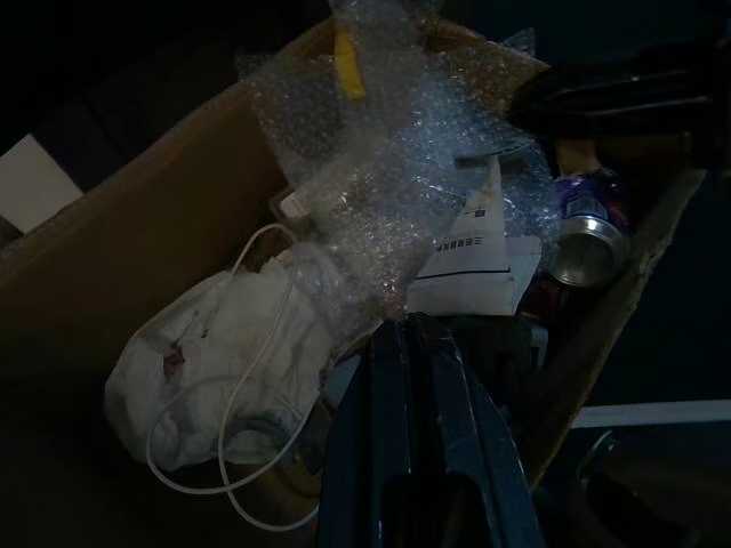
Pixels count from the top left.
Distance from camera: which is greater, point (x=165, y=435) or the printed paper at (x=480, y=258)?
Point (x=165, y=435)
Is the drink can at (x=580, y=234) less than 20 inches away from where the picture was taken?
Yep
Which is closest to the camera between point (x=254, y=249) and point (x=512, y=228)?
Point (x=512, y=228)
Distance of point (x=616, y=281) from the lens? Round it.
Around 12 inches
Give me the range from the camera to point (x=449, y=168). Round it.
Around 13 inches
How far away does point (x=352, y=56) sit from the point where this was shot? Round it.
Around 14 inches
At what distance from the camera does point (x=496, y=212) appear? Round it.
Around 11 inches
